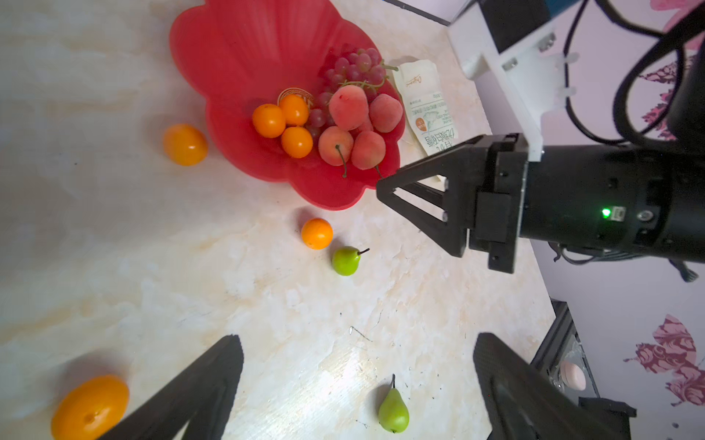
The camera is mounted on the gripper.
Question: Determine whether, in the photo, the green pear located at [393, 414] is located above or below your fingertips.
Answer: below

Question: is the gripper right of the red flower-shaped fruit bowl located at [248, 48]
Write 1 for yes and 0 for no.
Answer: 1

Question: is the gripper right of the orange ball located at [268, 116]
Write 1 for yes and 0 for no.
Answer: 1

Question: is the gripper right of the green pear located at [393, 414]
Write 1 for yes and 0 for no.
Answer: 0

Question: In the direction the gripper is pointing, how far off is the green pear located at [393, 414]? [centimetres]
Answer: 7.8 cm

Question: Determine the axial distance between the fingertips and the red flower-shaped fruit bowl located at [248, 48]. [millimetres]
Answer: 248 mm

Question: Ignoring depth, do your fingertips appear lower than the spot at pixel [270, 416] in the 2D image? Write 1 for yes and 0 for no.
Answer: 0

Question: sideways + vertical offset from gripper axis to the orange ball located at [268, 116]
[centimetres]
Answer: left 8.5 cm, then up 5.5 cm

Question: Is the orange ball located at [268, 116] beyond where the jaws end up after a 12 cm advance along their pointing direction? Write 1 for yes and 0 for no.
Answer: 1

